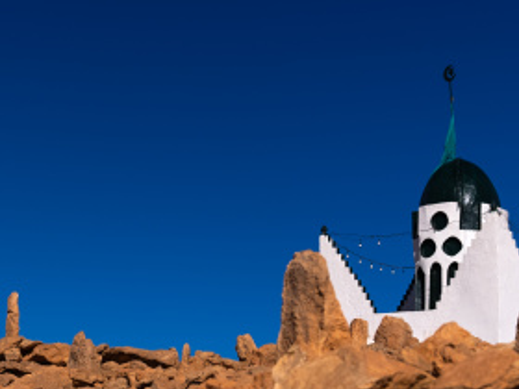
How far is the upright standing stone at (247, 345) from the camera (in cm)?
967.2
